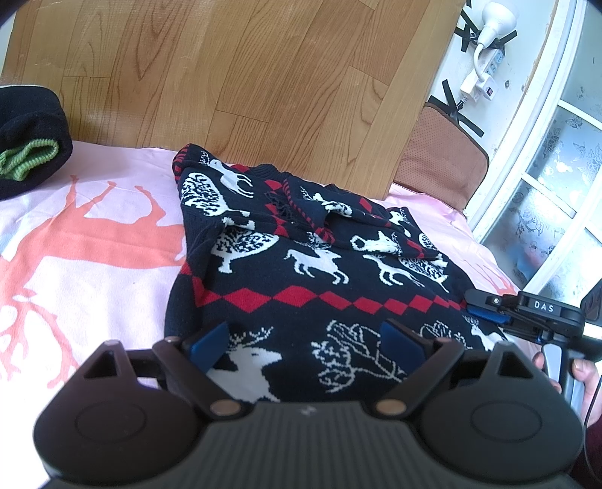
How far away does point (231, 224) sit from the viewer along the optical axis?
0.645 feet

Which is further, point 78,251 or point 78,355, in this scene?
point 78,251

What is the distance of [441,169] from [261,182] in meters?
0.44

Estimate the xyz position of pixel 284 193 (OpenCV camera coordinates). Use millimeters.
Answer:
(-23, -63, 287)

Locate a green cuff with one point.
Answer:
[26, 151]

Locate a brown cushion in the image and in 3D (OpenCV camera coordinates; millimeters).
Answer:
(440, 158), at (291, -205, 524)

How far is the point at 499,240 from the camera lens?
2.149 feet

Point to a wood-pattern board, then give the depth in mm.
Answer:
(263,75), 330 mm

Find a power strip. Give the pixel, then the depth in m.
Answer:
[485, 72], 0.382 m

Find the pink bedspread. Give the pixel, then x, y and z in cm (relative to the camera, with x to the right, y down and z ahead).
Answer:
(94, 263), at (-12.8, 0.6, 13.1)

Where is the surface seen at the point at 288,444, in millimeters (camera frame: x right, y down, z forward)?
(-4, 39, 46)

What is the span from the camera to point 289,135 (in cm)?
40.8

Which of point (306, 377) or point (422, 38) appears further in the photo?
point (422, 38)

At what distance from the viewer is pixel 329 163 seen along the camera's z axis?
460 mm

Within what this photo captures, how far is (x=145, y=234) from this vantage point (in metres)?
0.17

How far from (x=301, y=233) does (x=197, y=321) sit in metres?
0.13

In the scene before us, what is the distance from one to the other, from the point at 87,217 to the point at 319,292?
0.18m

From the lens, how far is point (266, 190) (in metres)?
0.28

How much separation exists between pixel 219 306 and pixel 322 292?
0.07 metres

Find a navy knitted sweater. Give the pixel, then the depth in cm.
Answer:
[320, 263], 22.2 cm

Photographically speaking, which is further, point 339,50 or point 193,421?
point 339,50

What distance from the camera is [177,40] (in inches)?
9.91

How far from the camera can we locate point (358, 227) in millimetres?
273
